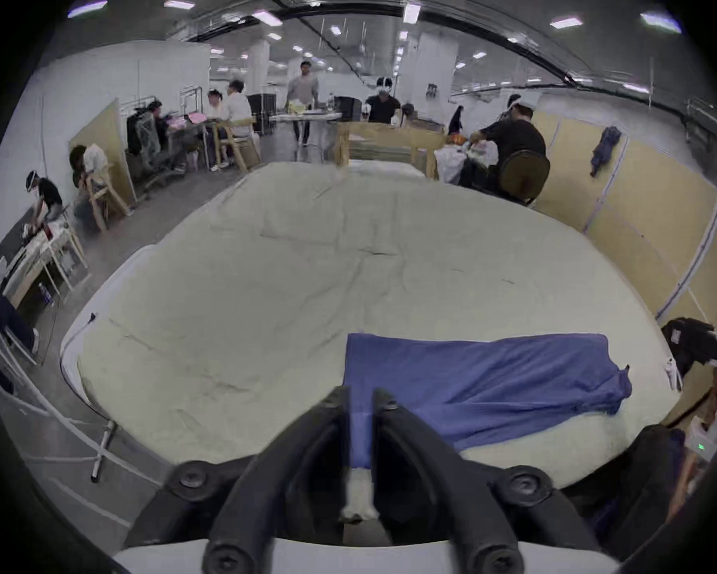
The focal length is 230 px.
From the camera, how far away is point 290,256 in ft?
1.503

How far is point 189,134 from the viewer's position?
223.5 centimetres

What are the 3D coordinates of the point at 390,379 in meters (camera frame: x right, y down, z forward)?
(0.043, 0.125, 0.290)

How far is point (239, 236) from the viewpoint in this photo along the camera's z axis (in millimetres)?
496

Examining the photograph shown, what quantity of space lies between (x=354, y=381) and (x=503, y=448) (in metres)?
0.233

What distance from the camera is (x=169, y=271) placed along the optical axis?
39.0 centimetres

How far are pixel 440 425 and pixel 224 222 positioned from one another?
2.149 ft

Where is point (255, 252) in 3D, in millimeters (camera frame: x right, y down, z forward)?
(-222, -75, 458)

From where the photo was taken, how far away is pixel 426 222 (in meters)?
0.625

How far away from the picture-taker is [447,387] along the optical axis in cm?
27.8

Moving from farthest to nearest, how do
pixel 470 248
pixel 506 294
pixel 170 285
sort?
1. pixel 470 248
2. pixel 506 294
3. pixel 170 285

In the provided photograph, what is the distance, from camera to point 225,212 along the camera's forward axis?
57.8 cm

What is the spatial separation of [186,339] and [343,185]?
2.310ft

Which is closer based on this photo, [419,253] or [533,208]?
[419,253]

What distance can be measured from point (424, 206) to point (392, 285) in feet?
1.420

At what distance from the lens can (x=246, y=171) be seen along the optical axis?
244.2 centimetres

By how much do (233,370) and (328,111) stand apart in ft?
5.826

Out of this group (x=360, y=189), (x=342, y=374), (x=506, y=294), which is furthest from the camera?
(x=360, y=189)

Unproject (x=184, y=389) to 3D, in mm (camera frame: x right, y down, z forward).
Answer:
(-244, 143, 236)

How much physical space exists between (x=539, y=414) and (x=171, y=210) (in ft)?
8.795

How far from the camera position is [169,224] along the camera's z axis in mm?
1463

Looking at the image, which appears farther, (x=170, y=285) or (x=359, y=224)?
(x=359, y=224)

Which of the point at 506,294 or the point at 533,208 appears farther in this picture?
the point at 533,208
